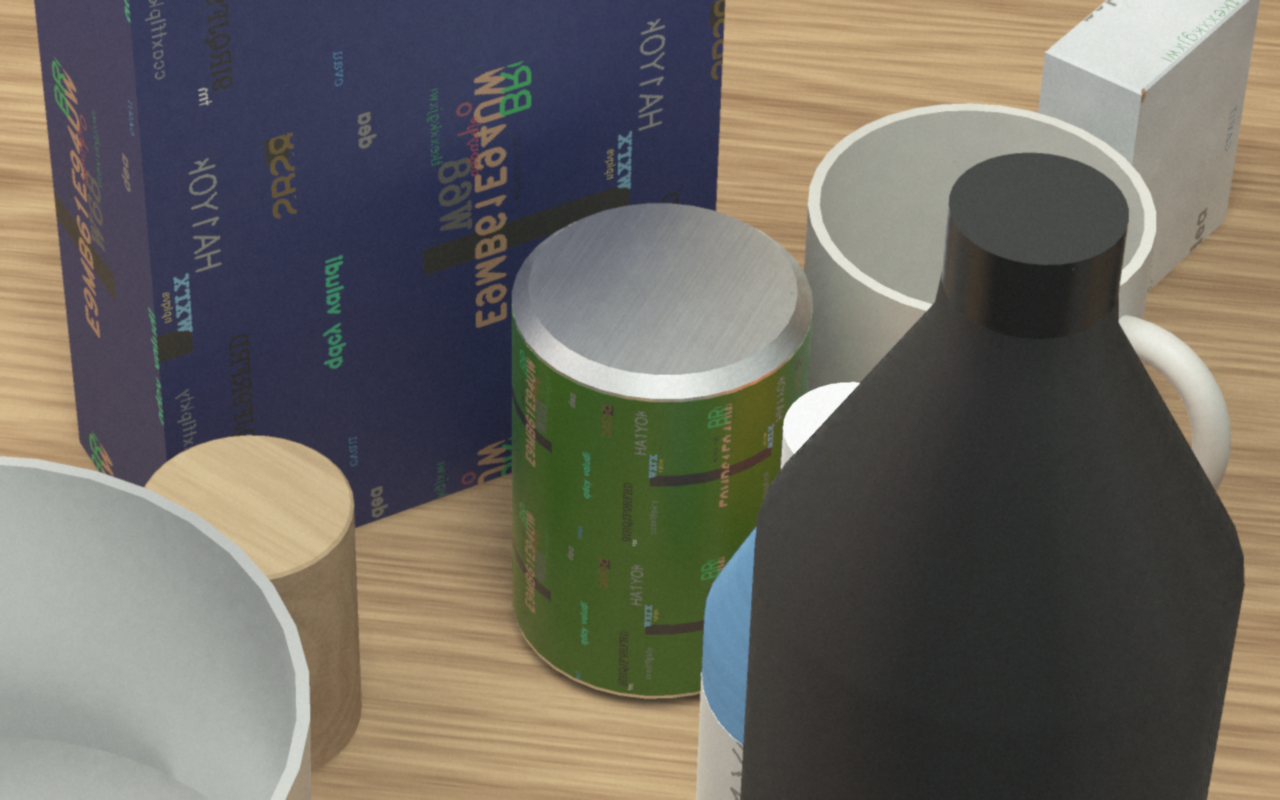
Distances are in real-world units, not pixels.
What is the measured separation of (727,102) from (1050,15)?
115 millimetres

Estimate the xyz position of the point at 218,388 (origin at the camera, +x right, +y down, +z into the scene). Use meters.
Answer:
(-0.107, -0.003, 0.961)

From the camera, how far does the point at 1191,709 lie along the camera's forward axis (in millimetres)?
664

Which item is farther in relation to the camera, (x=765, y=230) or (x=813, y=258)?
(x=765, y=230)

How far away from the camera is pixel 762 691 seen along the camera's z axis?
68.5cm

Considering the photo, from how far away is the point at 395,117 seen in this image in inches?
36.84

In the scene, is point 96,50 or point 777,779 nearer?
point 777,779

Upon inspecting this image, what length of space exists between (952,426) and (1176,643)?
57mm

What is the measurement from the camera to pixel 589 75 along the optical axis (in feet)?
3.15

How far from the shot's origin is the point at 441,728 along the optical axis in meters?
0.96

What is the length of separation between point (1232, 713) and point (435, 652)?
207 mm

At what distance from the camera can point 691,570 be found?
939mm

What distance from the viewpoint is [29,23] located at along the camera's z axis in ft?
3.90

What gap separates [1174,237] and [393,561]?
0.26m

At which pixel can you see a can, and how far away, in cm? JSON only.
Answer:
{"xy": [645, 432], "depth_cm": 90.8}

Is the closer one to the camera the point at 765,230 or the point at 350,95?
the point at 350,95

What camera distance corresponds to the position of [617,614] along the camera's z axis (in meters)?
0.95

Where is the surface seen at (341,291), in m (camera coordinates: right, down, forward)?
(-0.076, -0.028, 0.962)
